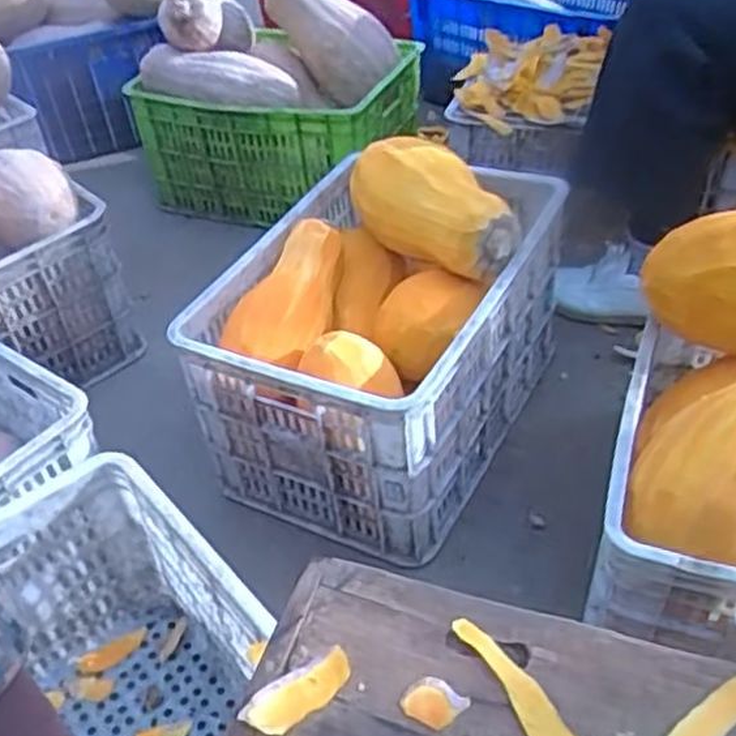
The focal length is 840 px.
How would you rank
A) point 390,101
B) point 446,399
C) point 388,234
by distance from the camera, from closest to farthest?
point 446,399 → point 388,234 → point 390,101

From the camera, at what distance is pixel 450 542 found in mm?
1133

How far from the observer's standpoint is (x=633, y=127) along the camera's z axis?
1.279 metres

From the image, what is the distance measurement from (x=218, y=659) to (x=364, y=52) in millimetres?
1219

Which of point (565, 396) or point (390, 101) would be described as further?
point (390, 101)

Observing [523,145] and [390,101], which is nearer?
[523,145]

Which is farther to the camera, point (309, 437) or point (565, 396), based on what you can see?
point (565, 396)

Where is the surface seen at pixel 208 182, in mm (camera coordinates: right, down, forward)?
(-332, -383, 1747)

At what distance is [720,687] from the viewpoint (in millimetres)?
495

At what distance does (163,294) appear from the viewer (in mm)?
1816

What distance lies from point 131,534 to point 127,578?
0.073 metres

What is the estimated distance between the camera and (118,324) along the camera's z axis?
1.394 metres

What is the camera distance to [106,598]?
3.195 ft

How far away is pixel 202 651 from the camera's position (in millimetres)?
964

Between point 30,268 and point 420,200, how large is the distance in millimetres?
590

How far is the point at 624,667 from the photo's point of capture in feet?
1.681

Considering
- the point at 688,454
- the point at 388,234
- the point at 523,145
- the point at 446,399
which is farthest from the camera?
the point at 523,145

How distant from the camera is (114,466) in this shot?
2.844 feet

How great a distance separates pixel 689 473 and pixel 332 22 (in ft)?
4.117

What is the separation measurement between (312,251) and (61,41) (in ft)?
3.882

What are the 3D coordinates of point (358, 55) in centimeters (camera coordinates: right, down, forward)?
(-2.2, -61.4, 169.9)

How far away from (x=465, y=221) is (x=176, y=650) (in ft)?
2.047

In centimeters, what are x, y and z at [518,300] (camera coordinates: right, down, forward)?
(19.4, -8.6, 111.2)
